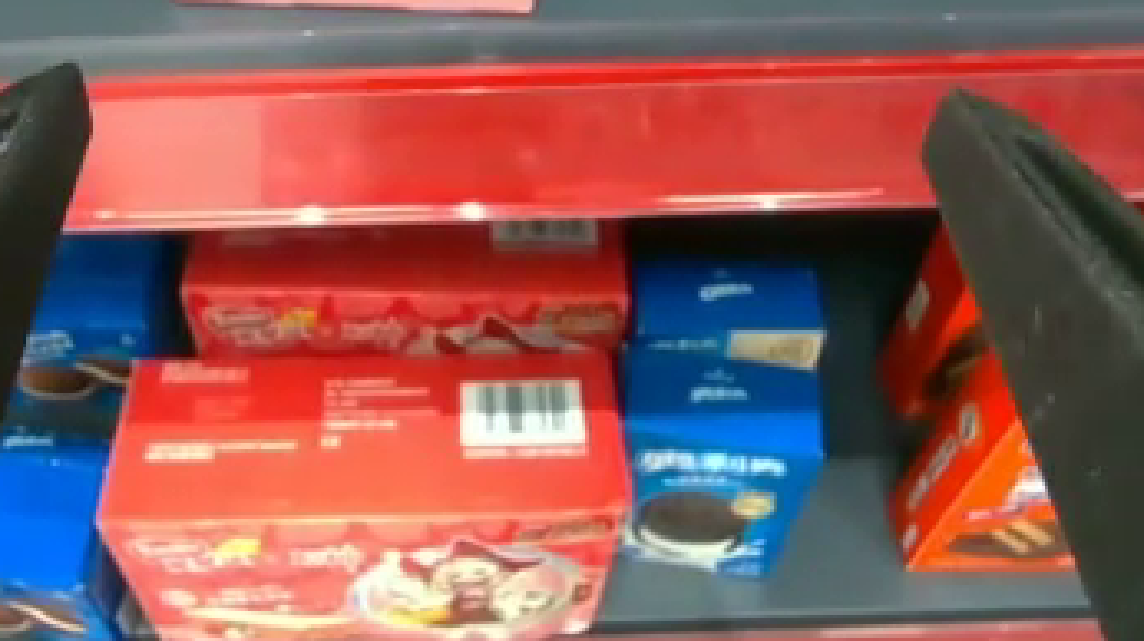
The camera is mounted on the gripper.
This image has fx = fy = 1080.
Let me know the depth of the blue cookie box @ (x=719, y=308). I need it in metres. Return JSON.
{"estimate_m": 0.518}
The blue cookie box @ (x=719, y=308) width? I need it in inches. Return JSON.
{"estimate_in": 1.9}
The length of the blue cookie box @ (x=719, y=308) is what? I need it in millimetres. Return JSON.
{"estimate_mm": 87}
